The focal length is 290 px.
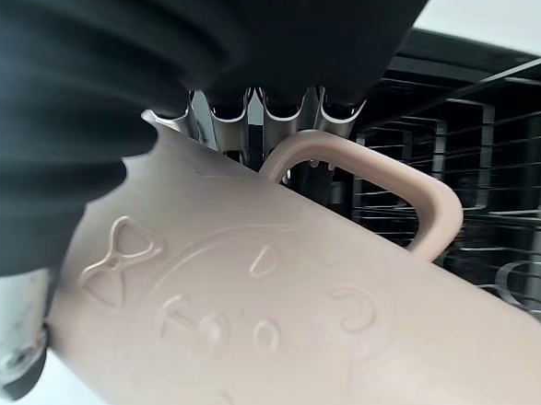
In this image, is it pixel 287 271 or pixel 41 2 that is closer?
pixel 41 2

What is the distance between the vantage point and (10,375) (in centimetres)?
6.6

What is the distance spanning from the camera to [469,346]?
0.249 feet

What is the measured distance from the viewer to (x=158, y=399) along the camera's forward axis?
2.68 inches

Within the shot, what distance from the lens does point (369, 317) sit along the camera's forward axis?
7.6cm

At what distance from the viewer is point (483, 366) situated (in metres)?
0.074

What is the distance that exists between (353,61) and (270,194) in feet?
0.135

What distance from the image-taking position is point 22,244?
53 mm

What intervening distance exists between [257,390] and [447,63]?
0.314 meters

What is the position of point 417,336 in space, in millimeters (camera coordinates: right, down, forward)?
(37, 34, 75)

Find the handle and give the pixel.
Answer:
[314,144]

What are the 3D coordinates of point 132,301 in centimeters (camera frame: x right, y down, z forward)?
(-3.7, 2.7, 7.6)

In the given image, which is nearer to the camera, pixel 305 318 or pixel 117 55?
pixel 117 55

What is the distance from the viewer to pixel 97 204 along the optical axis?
0.082m

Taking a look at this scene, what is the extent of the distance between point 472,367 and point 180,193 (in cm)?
9.0

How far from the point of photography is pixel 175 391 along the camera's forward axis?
0.226ft

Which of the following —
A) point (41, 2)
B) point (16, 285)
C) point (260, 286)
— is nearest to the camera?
point (41, 2)

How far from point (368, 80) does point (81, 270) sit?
0.092 m
